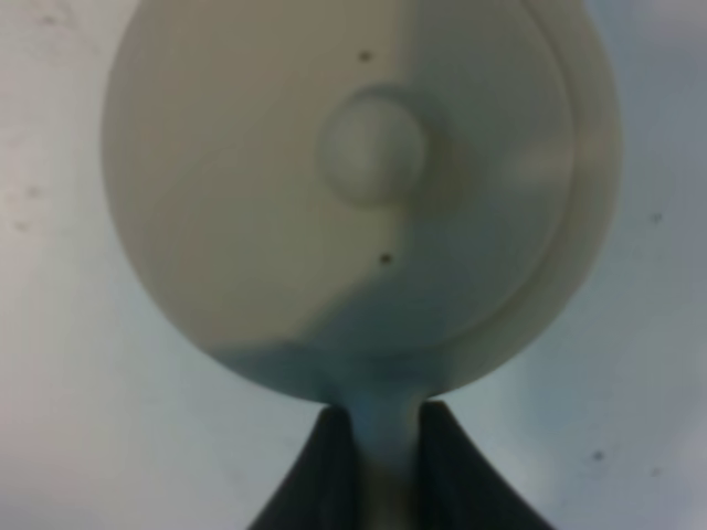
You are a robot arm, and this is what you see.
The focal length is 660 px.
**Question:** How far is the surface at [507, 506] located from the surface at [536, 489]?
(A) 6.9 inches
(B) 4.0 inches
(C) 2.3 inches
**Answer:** A

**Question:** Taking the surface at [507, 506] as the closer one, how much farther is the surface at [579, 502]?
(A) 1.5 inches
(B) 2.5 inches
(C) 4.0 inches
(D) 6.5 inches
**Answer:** D

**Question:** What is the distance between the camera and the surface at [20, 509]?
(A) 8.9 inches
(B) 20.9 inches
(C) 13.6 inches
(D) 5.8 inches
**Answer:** A

